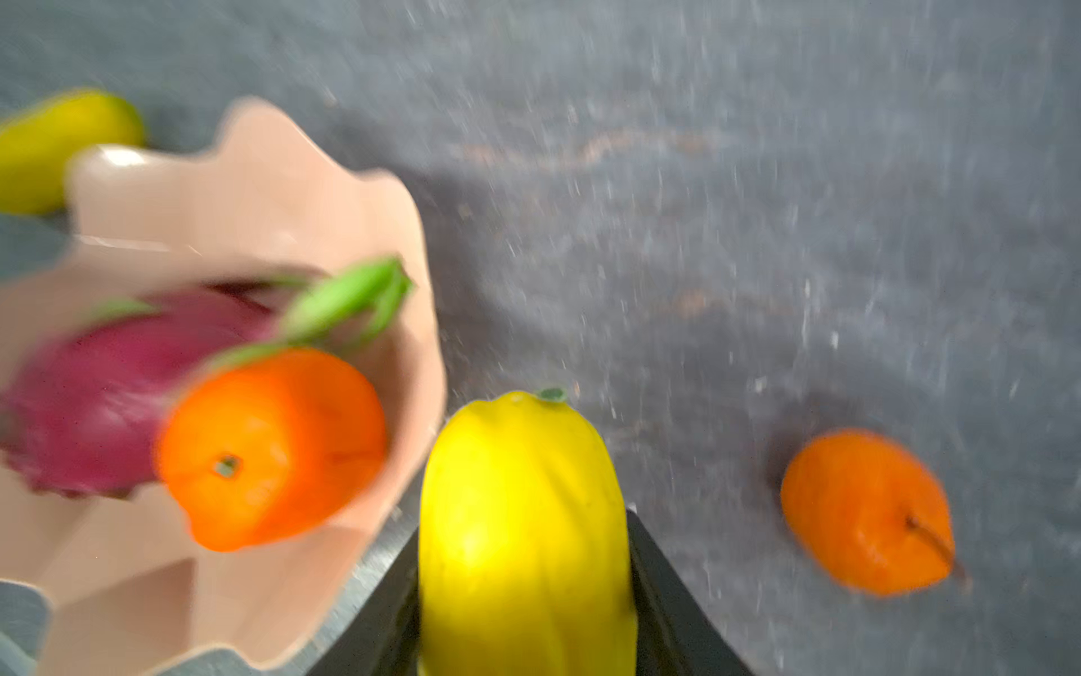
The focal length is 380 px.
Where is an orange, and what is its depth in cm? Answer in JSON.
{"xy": [865, 505], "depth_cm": 15.7}
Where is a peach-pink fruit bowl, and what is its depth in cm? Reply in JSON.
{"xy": [257, 205], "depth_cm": 22.4}
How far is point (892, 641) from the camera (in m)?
0.18
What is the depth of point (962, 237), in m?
0.21
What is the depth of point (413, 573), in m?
0.08
